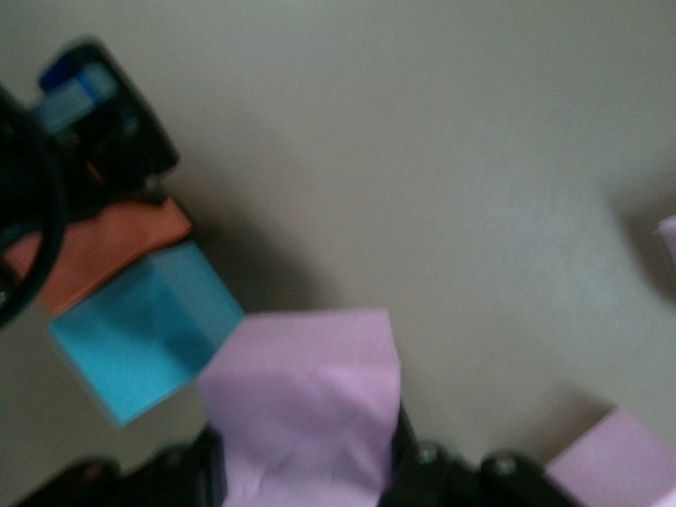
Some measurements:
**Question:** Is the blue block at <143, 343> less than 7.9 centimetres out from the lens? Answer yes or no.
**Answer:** No.

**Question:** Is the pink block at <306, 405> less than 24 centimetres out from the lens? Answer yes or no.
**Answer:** Yes.

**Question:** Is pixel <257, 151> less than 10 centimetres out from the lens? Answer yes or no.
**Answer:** No.

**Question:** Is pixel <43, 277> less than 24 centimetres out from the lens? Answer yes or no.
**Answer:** Yes.

